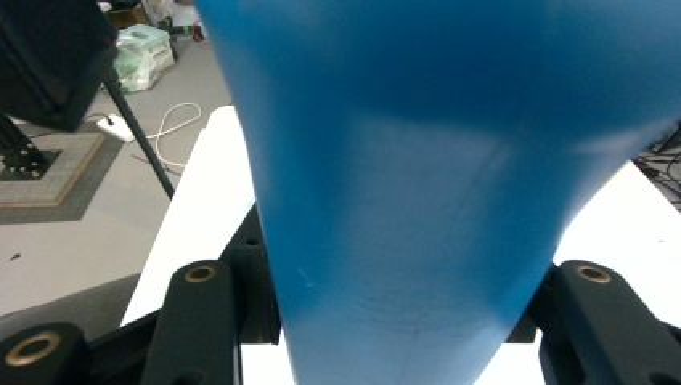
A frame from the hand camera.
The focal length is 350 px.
viewer distance to pixel <140, 44> (inches) ... 67
d(pixel <69, 177>, pixel <633, 305>) (inches) ... 67
greater camera distance (pixel <577, 254>, pixel <69, 177>) ... pixel <69, 177>
estimated 3D distance, pixel <204, 72> to pixel <146, 225> (inches) ... 42
pixel <593, 353> camera range (inches) ... 2
sensor-to-pixel <146, 225> distance (inches) ... 47
